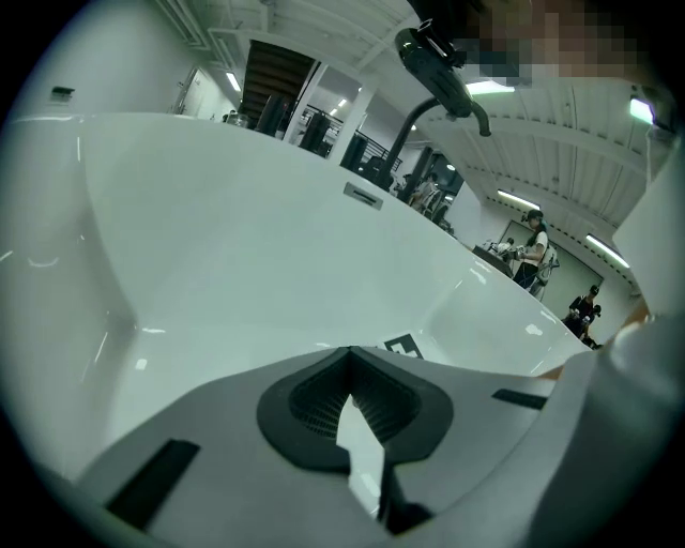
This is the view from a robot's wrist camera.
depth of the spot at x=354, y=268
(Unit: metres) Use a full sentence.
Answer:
The estimated depth of the spot at x=354, y=268 from the camera is 0.442 metres.
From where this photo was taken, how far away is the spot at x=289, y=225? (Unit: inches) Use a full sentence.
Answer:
The distance from the camera to the spot at x=289, y=225 is 12.7 inches.
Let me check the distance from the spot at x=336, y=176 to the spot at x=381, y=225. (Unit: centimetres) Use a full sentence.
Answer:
The 3D distance between the spot at x=336, y=176 and the spot at x=381, y=225 comes to 17.2 centimetres.
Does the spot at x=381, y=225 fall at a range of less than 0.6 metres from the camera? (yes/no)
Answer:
Yes.
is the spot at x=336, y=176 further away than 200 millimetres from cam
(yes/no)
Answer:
Yes.
